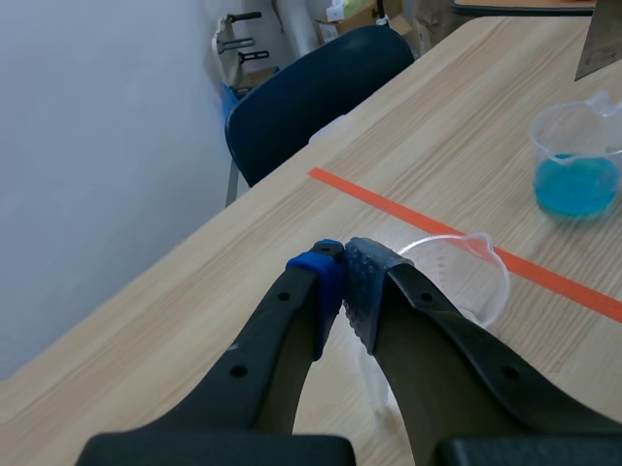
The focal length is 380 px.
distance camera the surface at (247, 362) 2.8 inches, roughly.
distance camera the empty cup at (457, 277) 13.7 inches, roughly.
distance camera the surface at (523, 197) 17.0 inches, roughly.
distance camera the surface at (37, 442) 16.2 inches, roughly.
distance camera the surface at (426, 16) 48.7 inches, roughly.
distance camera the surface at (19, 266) 26.6 inches, roughly.
